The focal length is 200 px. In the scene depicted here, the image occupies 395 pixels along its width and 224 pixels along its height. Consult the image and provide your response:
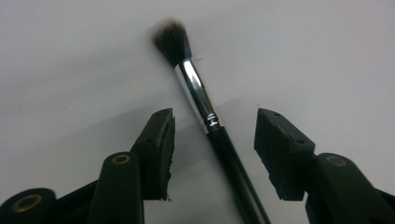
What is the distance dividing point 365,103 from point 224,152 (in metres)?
0.106

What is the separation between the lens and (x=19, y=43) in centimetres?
12.8

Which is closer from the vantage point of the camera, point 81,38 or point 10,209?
point 10,209

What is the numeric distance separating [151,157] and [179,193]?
5.9cm

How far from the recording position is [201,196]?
0.393ft

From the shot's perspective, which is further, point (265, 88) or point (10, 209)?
point (265, 88)

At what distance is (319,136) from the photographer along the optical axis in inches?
5.20

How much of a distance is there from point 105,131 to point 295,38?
14.4 centimetres

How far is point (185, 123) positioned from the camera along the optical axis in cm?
12.7

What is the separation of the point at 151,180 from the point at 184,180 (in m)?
0.054

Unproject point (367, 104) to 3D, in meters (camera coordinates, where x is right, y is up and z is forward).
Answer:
(0.117, 0.006, 0.138)

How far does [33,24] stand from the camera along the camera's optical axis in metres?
0.131

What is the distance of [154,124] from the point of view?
83 millimetres

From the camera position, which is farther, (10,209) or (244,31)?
(244,31)

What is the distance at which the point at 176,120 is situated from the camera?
0.127 m

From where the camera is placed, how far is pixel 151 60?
0.133 meters

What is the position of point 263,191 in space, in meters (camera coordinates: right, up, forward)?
(0.040, -0.049, 0.123)
